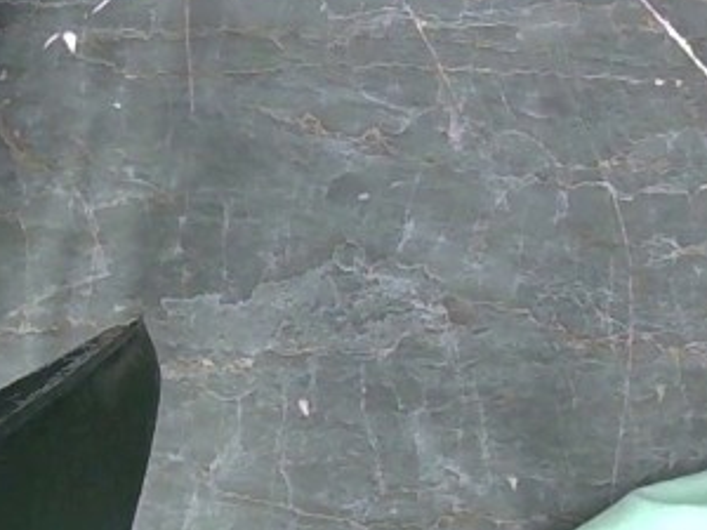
1. Let me know the depth of the spot at (170, 505). Tell me briefly.
About 0.338 m from the camera.
2. Let me know the depth of the spot at (156, 493). Tell me briefly.
About 0.340 m from the camera.
3. Let me know the depth of the spot at (144, 378). Tell me briefly.
About 0.149 m from the camera.
4. Let me know the depth of the spot at (335, 356). Tell me briefly.
About 0.345 m from the camera.
5. Let me know the depth of the spot at (168, 8). Tell me briefly.
About 0.379 m from the camera.
